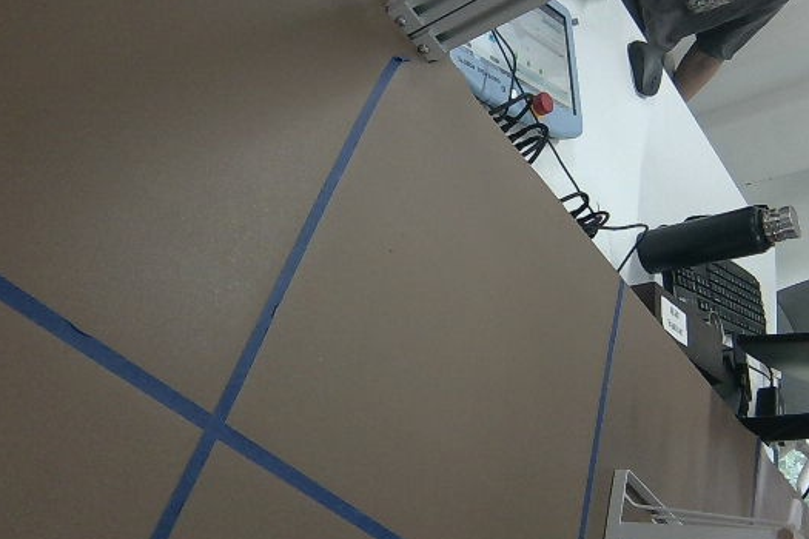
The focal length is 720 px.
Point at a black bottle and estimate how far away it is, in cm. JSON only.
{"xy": [746, 231], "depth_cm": 102.6}
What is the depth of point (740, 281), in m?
1.41
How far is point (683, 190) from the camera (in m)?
1.34
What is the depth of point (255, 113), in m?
0.49
